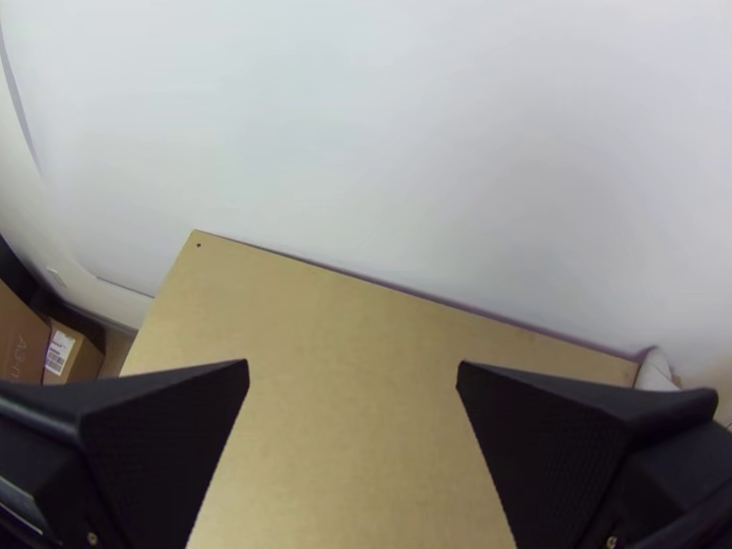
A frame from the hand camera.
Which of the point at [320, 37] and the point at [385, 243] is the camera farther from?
The point at [385, 243]
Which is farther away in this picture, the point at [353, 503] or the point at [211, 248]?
The point at [211, 248]
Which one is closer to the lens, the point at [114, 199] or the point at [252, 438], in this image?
The point at [252, 438]
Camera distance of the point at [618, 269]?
Around 17.8 inches
